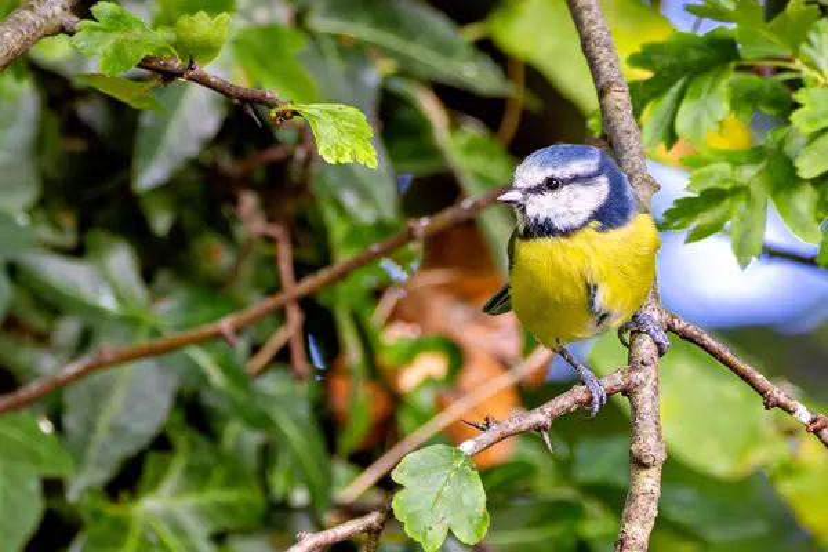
I want to know how far the blue tit is from the camera. Give it in centimeters. Roughly is fine. Format: JSON
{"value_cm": 44}
Depth reading at the green leaf located at x=704, y=411? Give it in centimeters. Roughly is fine. Format: JSON
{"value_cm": 56}
Could you check which is nearer to the camera, pixel x=173, y=242 or pixel x=816, y=53? Format: JSON
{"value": "pixel x=816, y=53"}
How far away does the thin twig located at x=442, y=424 sit from the point where this was shot? Give it in centimeters. Roughly is fine. Format: JSON
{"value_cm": 55}
What depth would a depth sensor at the camera report for pixel x=218, y=280? Give it in centimeters. Roughly is fine. Format: JSON
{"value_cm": 56}
Compute the depth of pixel x=491, y=156 in camera coordinates. Give it in centimeters. Roughly is fine. Format: JSON
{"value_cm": 59}
How far are pixel x=491, y=156 and the thin twig located at x=442, y=424 from each other? Give it in centimeters. Roughly is fine. Format: JSON
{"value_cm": 10}
